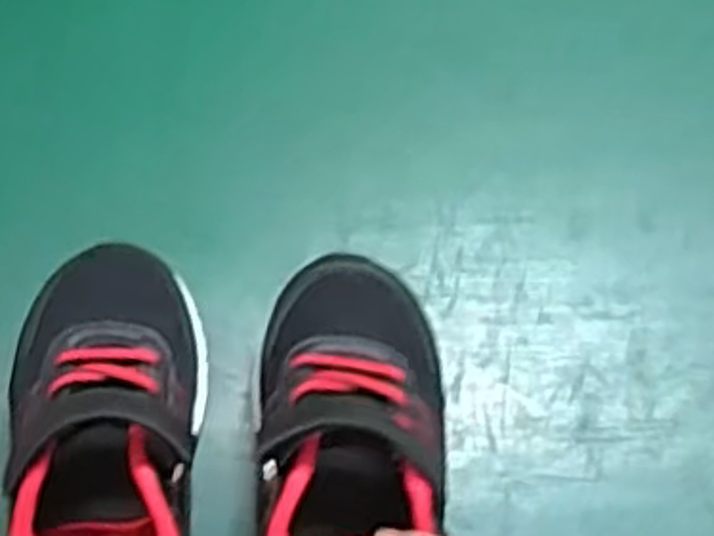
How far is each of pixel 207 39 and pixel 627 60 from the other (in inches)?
7.89

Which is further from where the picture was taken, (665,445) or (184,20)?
(184,20)

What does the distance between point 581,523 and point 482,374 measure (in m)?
0.070

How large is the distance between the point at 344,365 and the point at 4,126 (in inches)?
8.76

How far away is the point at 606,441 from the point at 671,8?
233 mm

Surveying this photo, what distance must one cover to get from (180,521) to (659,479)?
19.2 centimetres

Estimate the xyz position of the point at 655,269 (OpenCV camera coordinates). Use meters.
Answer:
(0.124, 0.002, 0.493)

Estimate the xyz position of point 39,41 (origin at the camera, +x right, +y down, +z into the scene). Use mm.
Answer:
(-154, -110, 553)

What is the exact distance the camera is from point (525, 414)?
454 millimetres

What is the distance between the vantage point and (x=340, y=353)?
0.406m

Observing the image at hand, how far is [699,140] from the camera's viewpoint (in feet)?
1.752

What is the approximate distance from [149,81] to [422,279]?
0.172 meters

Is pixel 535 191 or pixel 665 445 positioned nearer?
pixel 665 445

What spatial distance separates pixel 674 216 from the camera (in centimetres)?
50.9

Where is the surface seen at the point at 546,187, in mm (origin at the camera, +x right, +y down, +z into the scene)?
(84, -35, 523)

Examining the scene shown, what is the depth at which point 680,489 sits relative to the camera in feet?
1.457

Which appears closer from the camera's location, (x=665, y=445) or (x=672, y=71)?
(x=665, y=445)

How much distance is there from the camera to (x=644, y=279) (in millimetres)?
490

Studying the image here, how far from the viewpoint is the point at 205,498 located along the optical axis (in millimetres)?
428

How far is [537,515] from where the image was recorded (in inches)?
17.08

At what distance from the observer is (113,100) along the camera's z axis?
1.769 ft
